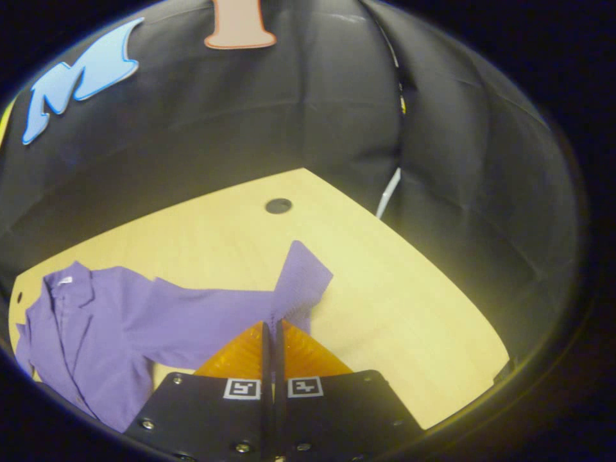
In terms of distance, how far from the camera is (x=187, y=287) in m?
0.226

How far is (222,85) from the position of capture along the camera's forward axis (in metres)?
0.286

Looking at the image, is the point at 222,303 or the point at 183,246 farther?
the point at 183,246

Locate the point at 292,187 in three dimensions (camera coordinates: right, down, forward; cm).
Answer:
(-3.0, -10.5, 43.1)

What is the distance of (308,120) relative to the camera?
1.338ft

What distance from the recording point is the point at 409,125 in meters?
0.380

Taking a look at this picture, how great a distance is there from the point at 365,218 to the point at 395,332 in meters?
0.215

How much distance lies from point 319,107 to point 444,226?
0.415 metres

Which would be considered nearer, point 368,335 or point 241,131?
point 368,335

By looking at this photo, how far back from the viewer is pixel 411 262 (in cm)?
26.3

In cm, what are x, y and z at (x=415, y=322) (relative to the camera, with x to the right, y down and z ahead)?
(12.9, 11.5, 19.1)

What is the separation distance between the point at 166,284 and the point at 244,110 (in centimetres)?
40.3

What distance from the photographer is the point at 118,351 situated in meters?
0.120

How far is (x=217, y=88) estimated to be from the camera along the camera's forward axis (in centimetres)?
28.5

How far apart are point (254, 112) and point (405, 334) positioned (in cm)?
50.6

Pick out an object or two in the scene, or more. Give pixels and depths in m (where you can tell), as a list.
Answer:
- table [405,321]: 0.193 m
- purple garment [104,333]

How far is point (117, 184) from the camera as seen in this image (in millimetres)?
292
